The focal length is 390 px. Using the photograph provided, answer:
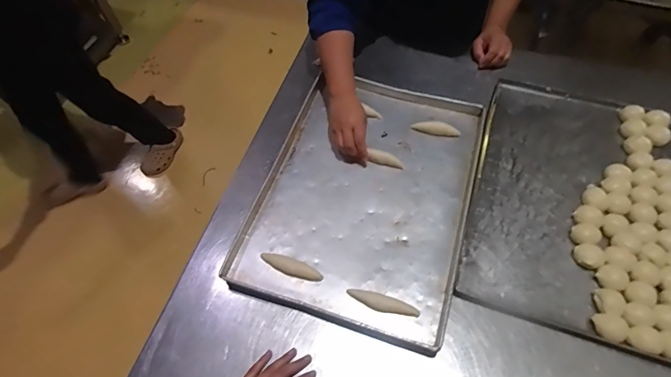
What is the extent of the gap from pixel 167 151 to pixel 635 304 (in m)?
1.815

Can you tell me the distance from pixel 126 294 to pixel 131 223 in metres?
0.320

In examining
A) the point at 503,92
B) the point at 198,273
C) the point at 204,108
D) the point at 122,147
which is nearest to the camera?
the point at 198,273

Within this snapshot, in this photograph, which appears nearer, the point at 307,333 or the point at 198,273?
the point at 307,333

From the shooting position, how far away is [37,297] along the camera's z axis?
164.2 cm

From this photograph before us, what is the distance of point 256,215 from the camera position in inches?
29.48

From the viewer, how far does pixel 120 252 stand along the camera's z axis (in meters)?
1.804

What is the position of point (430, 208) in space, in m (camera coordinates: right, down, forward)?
(0.181, 0.038, 0.754)

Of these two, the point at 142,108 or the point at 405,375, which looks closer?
the point at 405,375

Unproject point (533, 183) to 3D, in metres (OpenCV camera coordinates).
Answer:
(0.388, -0.010, 0.771)

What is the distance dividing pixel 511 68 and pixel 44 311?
1.940m

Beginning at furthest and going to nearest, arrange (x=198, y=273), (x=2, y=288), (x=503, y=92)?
1. (x=2, y=288)
2. (x=503, y=92)
3. (x=198, y=273)

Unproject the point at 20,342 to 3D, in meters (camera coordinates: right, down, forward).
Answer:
(-1.259, 0.614, 1.572)

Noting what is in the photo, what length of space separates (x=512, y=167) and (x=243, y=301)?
0.577 m

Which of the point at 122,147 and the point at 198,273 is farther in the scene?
the point at 122,147

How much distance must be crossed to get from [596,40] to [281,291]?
4.858ft

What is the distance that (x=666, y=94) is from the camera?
2.838 feet

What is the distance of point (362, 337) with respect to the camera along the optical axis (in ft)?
2.099

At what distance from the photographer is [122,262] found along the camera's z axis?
179.5 cm

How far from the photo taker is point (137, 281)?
5.905 ft

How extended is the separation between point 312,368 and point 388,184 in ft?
1.204

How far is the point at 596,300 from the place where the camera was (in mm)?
642

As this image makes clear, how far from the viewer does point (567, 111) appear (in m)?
0.856
